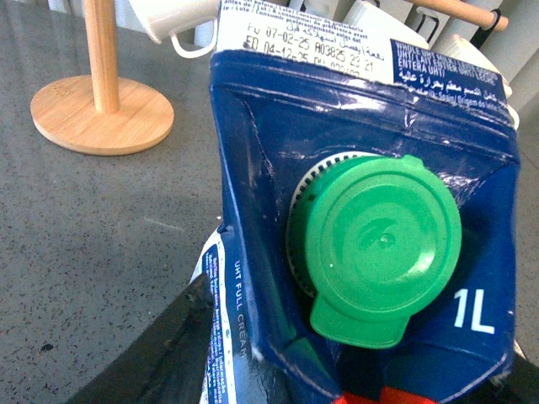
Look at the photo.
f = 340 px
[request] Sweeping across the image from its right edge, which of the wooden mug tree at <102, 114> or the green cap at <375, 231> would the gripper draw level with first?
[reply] The green cap
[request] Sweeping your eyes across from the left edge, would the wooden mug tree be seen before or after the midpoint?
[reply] Before
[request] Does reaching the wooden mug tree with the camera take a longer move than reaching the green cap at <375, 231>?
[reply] Yes
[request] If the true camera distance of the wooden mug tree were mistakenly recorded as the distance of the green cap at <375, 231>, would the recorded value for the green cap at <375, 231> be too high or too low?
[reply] Too high
